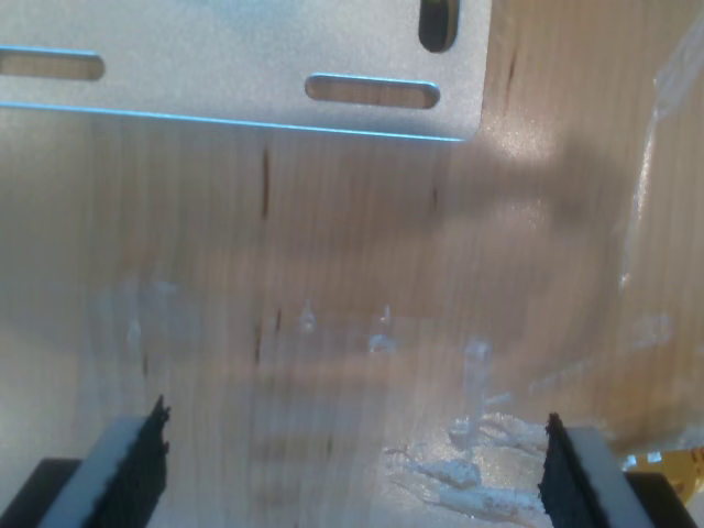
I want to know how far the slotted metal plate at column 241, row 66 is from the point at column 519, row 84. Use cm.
6.7 centimeters
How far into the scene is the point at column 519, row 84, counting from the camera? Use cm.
16.5 centimeters
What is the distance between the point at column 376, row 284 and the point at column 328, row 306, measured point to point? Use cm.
1.3 centimeters
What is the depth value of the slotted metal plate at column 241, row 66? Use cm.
15.6 centimeters
